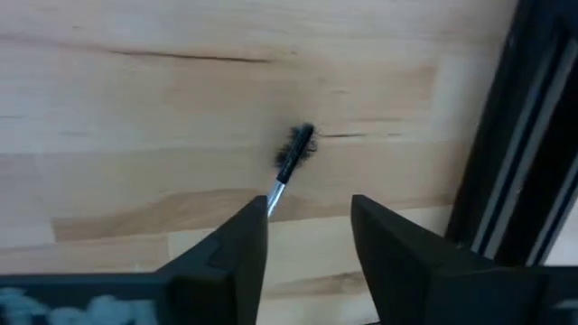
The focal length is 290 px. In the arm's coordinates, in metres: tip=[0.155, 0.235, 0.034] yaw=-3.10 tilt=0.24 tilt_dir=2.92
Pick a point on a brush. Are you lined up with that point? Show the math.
Brush: pixel (298, 150)
Going straight down, the gripper lands at: (288, 161)
Gap right in the image ≈ 0.005 m
Gap up in the image ≈ 0.006 m
Image right, in the arm's axes = (cos(yaw), sin(yaw)) = (cos(-3.10), sin(-3.10)) = (-0.999, -0.042)
Image up, in the arm's axes = (-sin(yaw), cos(yaw)) = (0.042, -0.999)
Move = gap right × image right + gap up × image up = 0.005 × (-0.999, -0.042) + 0.006 × (0.042, -0.999) = (-0.005, -0.006) m
Goal = tip + move = (0.155, 0.235) + (-0.005, -0.006) = (0.150, 0.229) m
Distance to move = √((-0.005)² + (-0.006)²) = 0.008 m
Lined up (within 0.02 m)? 0.008 < 0.02, so yes
